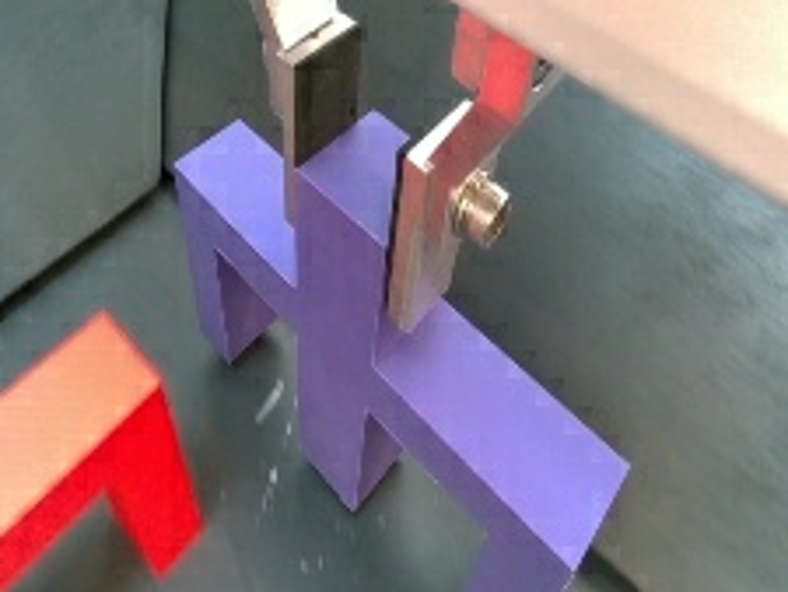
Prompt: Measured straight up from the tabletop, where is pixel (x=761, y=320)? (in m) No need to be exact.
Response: Its height is 0.06 meters.

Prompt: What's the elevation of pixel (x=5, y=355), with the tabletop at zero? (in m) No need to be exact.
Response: It's 0.00 meters up.

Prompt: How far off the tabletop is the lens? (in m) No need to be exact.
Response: It's 0.19 meters up.

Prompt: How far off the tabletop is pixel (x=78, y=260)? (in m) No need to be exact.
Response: It's 0.00 meters up.

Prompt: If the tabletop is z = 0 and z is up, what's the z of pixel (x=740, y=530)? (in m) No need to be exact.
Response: It's 0.03 meters up.

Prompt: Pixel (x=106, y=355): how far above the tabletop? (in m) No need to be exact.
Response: Its height is 0.07 meters.

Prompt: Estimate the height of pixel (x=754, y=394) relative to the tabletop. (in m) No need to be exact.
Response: Its height is 0.05 meters.

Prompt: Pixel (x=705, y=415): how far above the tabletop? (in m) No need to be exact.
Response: It's 0.05 meters up.

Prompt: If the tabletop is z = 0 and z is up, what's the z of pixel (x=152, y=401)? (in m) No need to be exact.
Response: It's 0.06 meters up.

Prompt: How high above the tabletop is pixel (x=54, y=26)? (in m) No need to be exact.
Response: Its height is 0.06 meters.

